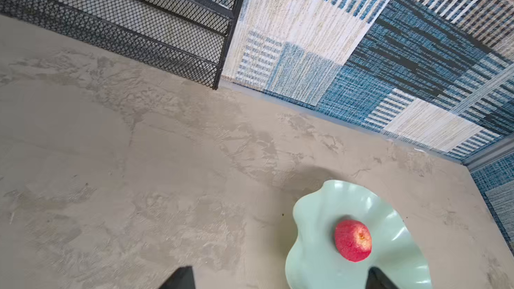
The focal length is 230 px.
If the gripper moves 70 millimetres forward, will its fingertips overshoot the fruit bowl at (326, 280)? Reply YES or NO.
NO
Would you say the claw sits to the left of the red apple? Reply YES or NO.
YES
Which lateral side of the fingertips, as seen in the photo, is the fruit bowl at (326, 280) on?
right
Toward the red apple, does the fruit bowl at (326, 280) need to move up or down in the image?
up
